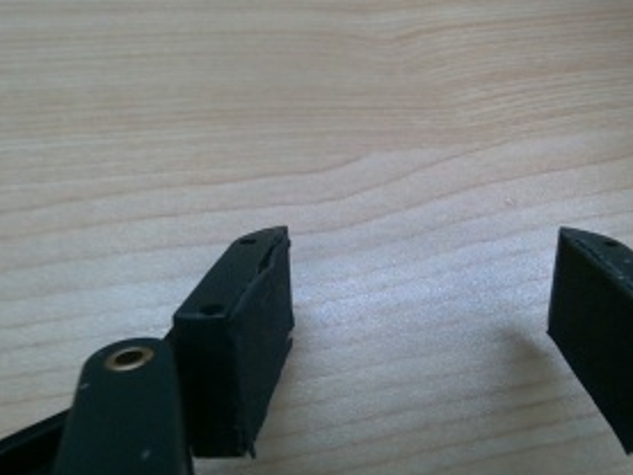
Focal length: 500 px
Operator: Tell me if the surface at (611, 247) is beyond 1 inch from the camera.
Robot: yes
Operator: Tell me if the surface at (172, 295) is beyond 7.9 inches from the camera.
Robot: no
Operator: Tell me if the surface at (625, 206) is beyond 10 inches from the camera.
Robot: no
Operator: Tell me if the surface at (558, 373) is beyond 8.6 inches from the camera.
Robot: no
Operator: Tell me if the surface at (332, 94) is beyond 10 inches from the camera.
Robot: no
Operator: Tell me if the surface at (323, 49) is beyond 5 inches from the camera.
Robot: yes
